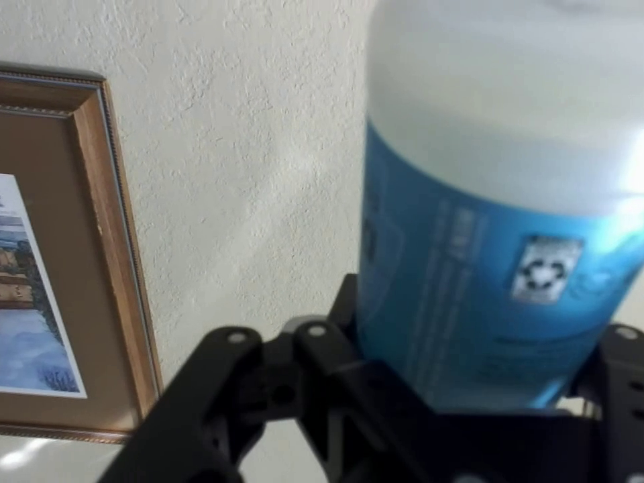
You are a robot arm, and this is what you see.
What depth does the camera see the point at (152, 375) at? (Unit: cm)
66.8cm
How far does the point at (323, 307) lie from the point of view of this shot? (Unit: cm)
59.1cm
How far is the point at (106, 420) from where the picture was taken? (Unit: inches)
28.8in
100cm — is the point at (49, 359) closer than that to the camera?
yes
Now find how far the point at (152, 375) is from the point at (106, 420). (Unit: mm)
135mm
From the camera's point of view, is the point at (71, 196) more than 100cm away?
no
